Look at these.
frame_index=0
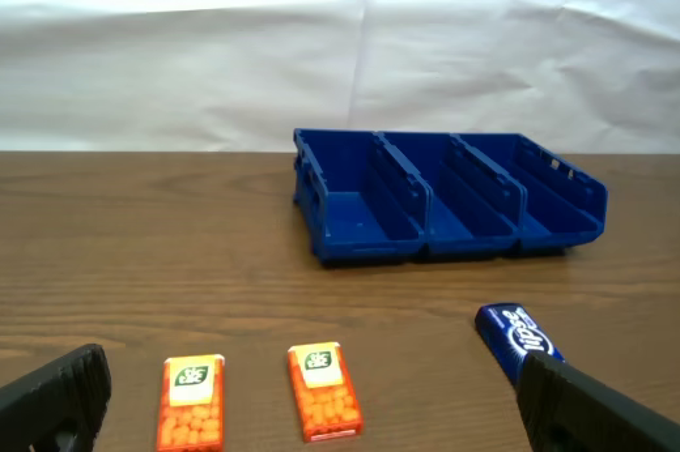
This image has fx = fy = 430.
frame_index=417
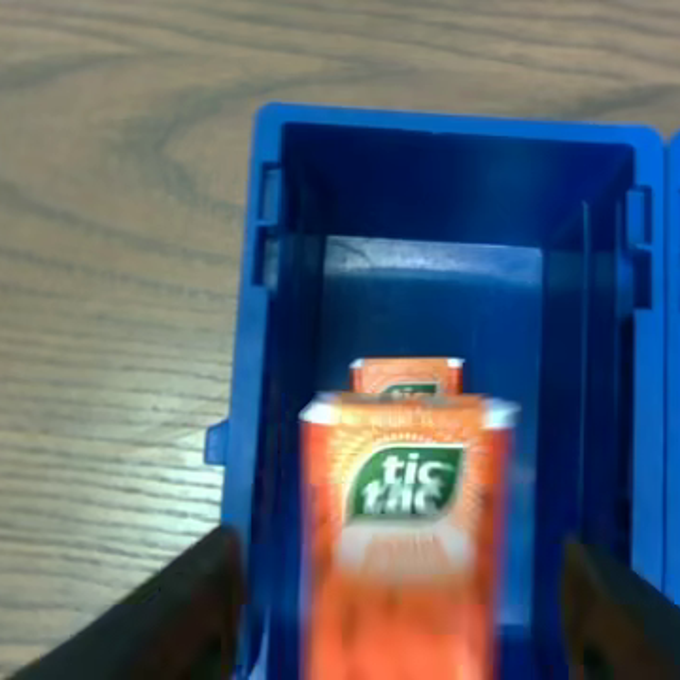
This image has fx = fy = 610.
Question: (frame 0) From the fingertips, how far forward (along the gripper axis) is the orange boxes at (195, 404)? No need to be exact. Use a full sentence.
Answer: Moving straight along its axis, the tool tip reaches the level of the orange boxes at (195, 404) after 10 cm.

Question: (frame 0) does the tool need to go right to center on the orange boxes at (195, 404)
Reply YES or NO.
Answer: NO

